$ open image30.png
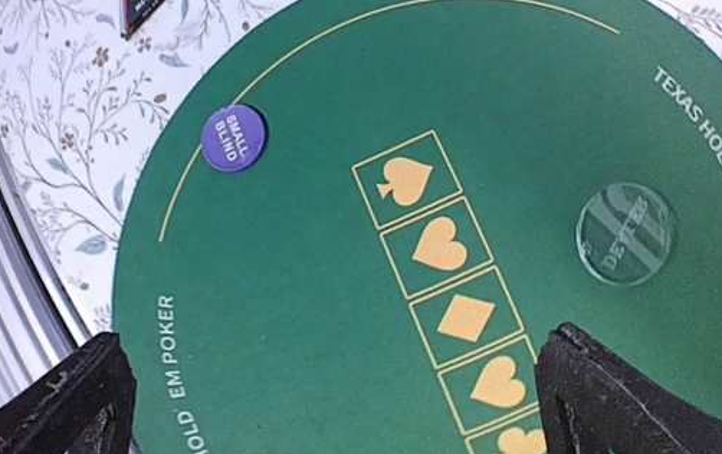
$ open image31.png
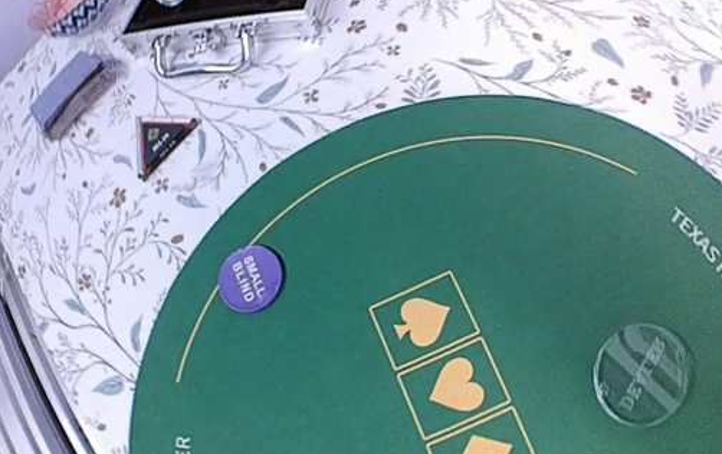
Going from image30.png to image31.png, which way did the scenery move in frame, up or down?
Down.
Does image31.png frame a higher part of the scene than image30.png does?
Yes.
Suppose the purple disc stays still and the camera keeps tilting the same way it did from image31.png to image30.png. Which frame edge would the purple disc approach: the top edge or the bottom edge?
The top edge.
